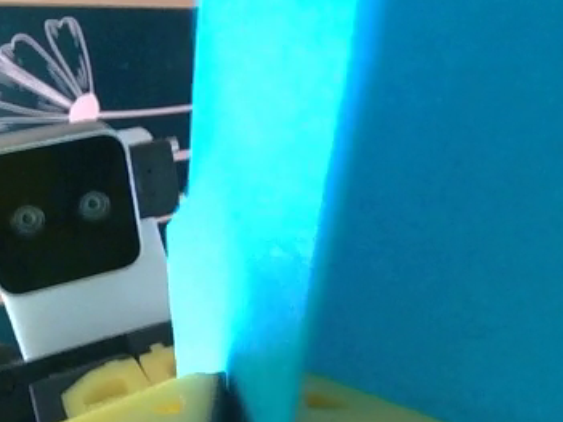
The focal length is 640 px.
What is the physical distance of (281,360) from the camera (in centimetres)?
6.7

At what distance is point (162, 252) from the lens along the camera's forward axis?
7.48 inches

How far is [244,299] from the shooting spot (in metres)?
0.079

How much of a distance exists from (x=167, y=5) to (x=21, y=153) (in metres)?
0.531

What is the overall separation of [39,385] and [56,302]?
26 mm

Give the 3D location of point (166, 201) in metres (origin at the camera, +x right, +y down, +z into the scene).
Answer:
(-0.034, -0.003, 0.186)

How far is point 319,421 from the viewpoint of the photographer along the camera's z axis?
75 millimetres

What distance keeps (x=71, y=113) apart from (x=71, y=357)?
1.786ft

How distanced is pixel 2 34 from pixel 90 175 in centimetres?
53.6

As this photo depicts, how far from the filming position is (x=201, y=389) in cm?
8.3

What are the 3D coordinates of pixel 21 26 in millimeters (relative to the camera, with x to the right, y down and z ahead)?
(-270, -192, 627)

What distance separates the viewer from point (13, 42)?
63.1 centimetres

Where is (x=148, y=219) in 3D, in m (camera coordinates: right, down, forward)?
(-0.039, 0.002, 0.185)

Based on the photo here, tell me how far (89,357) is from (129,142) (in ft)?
0.202

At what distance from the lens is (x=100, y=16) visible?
2.110 feet

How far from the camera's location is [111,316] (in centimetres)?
18.8

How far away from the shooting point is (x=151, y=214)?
185 millimetres
